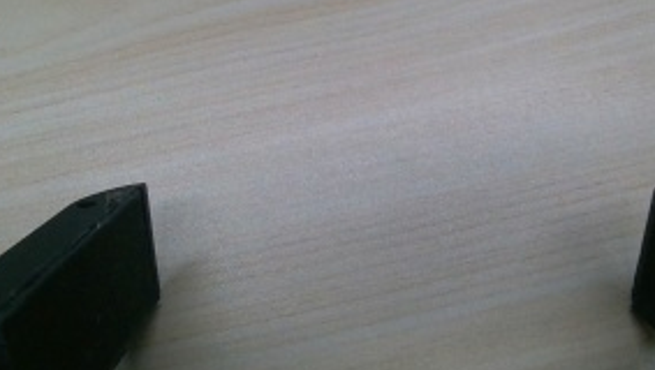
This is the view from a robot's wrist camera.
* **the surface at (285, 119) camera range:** 12 centimeters
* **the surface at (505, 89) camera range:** 12 centimeters
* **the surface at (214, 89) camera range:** 12 centimeters
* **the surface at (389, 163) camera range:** 11 centimeters
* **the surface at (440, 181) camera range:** 11 centimeters
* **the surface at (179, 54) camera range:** 13 centimeters
